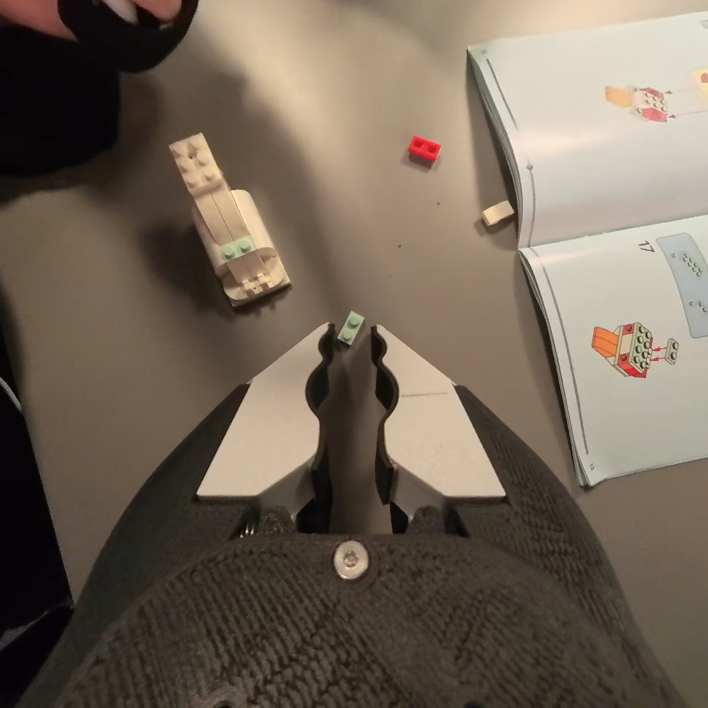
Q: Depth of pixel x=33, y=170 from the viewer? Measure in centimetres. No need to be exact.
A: 16 cm.
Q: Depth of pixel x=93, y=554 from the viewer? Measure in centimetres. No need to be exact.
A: 14 cm.
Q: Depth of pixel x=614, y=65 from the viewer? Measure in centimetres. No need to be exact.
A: 17 cm.
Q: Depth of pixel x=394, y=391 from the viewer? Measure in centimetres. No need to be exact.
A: 10 cm.
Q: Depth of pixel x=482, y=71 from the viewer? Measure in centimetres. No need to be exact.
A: 17 cm.
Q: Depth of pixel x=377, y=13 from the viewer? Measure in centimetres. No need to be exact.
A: 17 cm.
